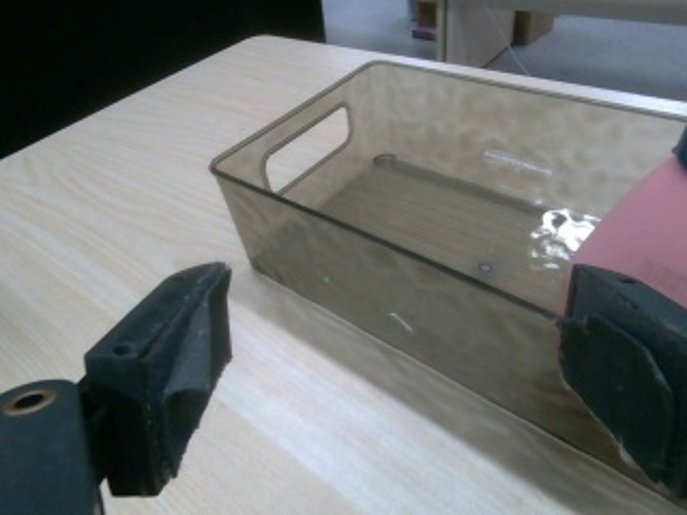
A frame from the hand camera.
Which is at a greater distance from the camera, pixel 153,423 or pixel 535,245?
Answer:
Pixel 535,245 is deeper.
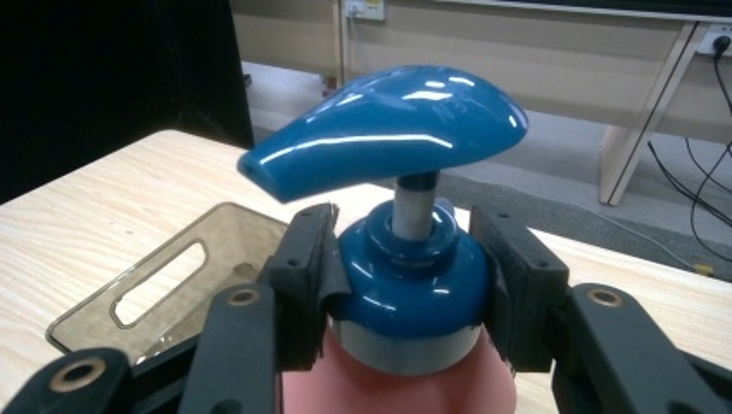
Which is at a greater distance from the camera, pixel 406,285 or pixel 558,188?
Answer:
Pixel 558,188 is deeper.
